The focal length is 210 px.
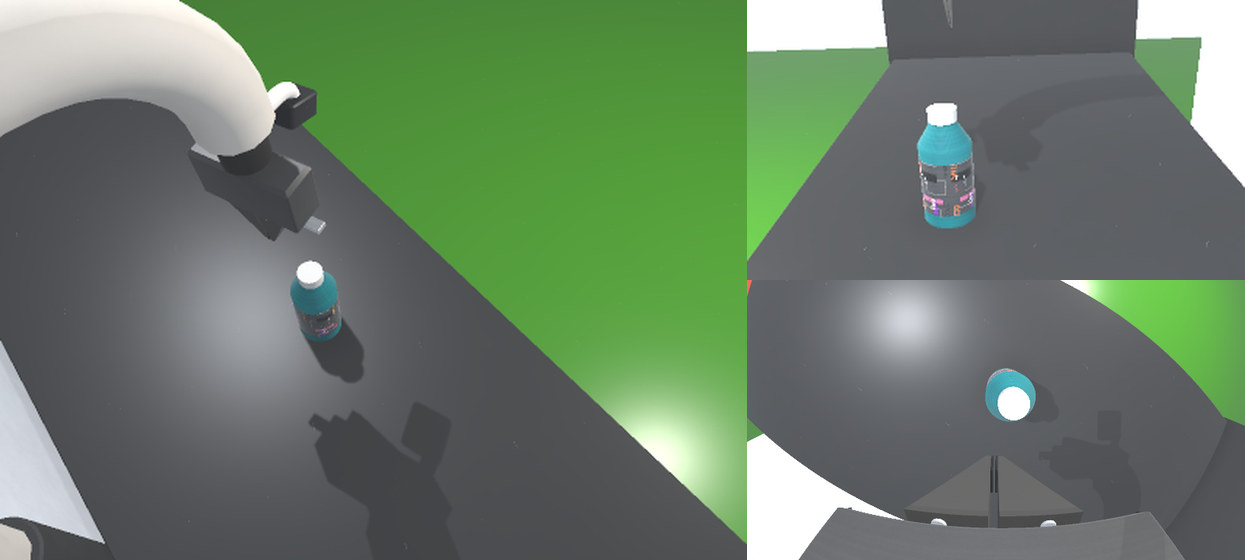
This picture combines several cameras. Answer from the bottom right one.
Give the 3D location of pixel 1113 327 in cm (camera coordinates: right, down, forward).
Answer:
(19.7, -15.5, 28.3)

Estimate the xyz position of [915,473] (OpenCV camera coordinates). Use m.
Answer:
(-0.148, 0.099, 0.353)

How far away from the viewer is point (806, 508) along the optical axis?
38.4 centimetres

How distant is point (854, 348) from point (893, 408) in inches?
5.21

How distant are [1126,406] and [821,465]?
25.75 inches

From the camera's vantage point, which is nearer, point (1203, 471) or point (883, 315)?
point (883, 315)

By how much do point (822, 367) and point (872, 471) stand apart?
227 millimetres

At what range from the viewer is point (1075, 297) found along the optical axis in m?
0.270

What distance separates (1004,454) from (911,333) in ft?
0.818

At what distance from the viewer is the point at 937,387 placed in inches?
12.17

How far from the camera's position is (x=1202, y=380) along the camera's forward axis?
3.931ft

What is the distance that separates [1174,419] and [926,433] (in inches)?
19.79

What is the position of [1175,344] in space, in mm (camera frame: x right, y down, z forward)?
(1421, -597, 1120)

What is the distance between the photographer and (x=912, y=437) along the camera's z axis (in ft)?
1.090

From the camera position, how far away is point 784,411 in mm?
311

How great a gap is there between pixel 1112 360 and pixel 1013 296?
19.3 cm

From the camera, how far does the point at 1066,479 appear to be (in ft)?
1.186

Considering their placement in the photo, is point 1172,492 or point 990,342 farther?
point 1172,492

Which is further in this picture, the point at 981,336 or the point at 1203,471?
the point at 1203,471

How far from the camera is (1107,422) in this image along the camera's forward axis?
1.085 ft

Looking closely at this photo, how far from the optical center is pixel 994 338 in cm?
29.0
